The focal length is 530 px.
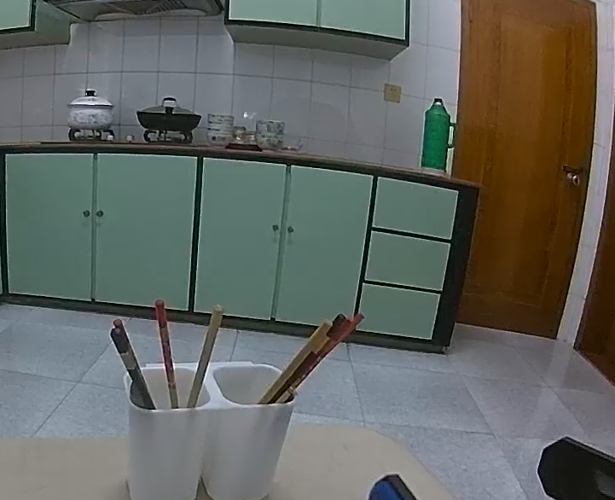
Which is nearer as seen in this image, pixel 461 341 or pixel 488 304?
pixel 461 341

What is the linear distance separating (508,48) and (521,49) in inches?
3.28

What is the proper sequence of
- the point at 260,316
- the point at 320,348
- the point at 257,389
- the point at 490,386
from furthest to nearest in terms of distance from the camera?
the point at 260,316 > the point at 490,386 > the point at 257,389 > the point at 320,348

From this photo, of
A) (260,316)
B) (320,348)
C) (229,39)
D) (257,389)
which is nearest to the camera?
(320,348)

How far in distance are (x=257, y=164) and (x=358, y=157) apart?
755 mm

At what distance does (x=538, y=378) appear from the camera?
2.292 m

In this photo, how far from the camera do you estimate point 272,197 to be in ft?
7.237

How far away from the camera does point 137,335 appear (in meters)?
2.078

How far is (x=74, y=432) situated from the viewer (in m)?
1.330

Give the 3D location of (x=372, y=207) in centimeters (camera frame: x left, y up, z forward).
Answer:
(-27.9, 18.2, 222.5)

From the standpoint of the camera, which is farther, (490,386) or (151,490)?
(490,386)

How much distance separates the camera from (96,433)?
4.399ft

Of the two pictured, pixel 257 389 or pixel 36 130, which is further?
pixel 36 130

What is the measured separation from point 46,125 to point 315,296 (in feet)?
5.738

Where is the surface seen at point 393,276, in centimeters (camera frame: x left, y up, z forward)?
(-38.0, -10.4, 228.9)

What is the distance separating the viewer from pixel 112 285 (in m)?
2.271

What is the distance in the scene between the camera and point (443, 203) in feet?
7.316

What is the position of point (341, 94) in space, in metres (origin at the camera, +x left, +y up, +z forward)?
(-0.206, 0.813, 2.674)

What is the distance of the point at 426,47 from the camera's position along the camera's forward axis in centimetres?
263.7

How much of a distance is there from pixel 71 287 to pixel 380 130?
175.3 cm

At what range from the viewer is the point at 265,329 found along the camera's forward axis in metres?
2.331

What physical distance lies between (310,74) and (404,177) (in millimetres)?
833

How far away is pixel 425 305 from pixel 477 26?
1.569 meters
